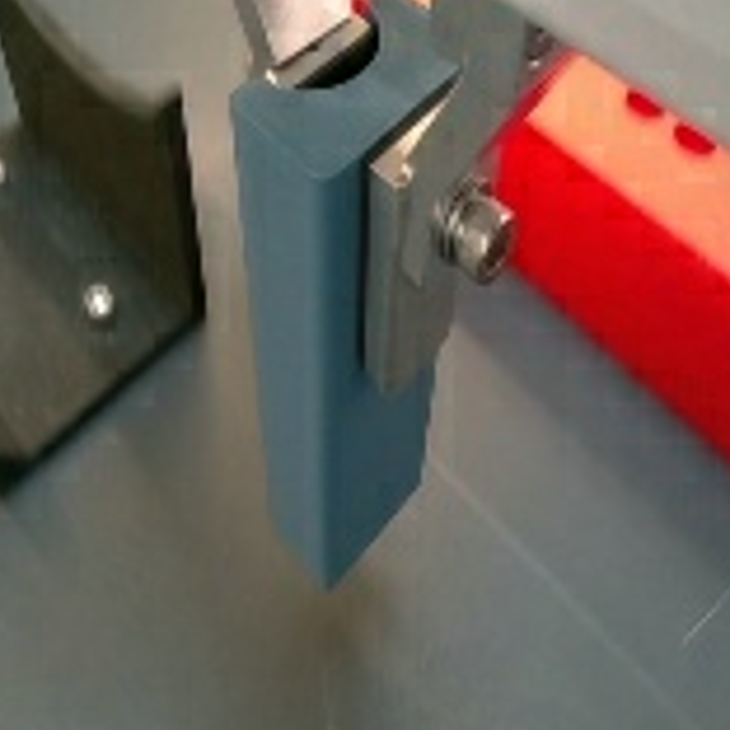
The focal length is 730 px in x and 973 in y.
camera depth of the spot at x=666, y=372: 10 inches.
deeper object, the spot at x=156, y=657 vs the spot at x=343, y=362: The spot at x=156, y=657.
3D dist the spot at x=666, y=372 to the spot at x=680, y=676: 3 inches.
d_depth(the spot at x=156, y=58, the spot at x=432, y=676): 6 inches.
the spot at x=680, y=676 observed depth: 9 inches.
